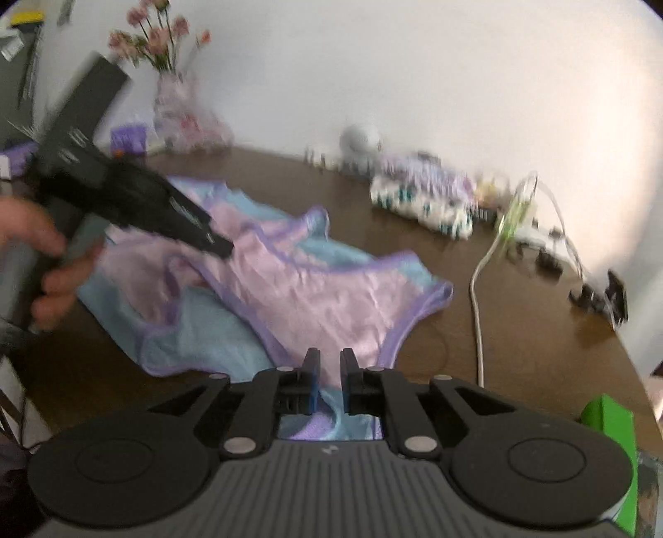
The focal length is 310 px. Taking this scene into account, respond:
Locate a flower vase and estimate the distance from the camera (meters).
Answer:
(174,103), 0.775 meters

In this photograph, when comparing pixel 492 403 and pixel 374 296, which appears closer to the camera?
pixel 492 403

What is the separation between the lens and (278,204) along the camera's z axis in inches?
18.08

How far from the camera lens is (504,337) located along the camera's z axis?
27.2 centimetres

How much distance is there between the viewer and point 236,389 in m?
0.086

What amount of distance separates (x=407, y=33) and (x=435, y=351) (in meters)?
0.752

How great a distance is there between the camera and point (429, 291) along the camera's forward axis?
295 millimetres

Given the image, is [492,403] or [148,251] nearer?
[492,403]

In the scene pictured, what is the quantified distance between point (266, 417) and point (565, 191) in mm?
818

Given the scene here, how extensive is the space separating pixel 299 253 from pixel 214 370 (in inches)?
6.60

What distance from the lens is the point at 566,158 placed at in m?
0.545

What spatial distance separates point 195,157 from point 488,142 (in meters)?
0.717

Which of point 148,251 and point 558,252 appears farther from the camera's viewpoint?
point 558,252

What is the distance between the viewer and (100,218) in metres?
0.153

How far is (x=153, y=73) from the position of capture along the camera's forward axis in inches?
28.93

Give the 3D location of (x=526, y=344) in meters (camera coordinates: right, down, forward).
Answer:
(0.198, 0.063, 0.269)

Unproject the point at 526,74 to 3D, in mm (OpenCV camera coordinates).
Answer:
(454, -488, 498)

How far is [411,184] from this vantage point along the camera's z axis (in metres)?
0.473
